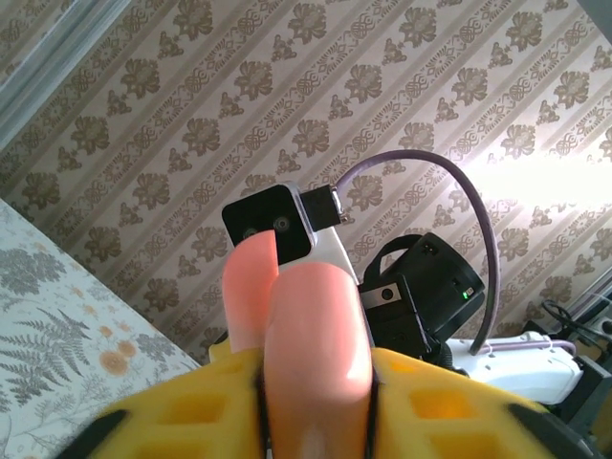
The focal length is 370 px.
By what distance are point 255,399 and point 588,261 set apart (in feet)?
2.860

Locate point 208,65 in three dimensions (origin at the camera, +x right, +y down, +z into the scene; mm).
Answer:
(-174, -286, 643)

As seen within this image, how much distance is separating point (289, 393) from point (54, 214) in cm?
76.1

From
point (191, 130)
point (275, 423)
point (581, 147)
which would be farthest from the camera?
point (581, 147)

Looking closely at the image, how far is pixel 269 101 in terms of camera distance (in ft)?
2.161

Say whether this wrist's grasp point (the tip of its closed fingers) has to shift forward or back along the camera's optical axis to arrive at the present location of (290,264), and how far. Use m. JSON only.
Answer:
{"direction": "forward", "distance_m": 0.102}

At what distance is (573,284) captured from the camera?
741 mm

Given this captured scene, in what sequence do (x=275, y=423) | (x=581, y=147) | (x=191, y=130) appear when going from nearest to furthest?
(x=275, y=423) < (x=191, y=130) < (x=581, y=147)

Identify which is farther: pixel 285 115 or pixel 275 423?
pixel 285 115

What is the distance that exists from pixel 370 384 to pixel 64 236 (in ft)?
2.497

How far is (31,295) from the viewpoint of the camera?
19.15 inches

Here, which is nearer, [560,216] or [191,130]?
[191,130]

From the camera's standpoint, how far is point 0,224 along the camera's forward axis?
54.7 cm

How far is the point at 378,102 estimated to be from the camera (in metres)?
0.670

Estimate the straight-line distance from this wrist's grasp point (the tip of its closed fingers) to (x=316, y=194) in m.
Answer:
0.119

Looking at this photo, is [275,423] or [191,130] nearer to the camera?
[275,423]

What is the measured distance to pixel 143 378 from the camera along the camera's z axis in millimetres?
528

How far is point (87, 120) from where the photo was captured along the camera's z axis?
2.121 feet

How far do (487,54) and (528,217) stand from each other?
1.031ft

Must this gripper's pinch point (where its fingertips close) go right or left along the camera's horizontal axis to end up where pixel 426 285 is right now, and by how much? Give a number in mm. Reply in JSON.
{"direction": "right", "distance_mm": 76}

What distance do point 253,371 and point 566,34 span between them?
84.8 centimetres

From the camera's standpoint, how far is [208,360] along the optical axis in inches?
28.66

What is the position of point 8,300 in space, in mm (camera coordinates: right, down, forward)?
(-372, 87, 455)

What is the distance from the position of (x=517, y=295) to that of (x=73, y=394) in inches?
29.87

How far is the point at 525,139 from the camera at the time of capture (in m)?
0.695

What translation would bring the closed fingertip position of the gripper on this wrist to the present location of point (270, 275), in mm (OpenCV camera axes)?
(-13, -21, 14)

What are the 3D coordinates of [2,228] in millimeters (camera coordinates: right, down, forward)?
(-451, -3, 541)
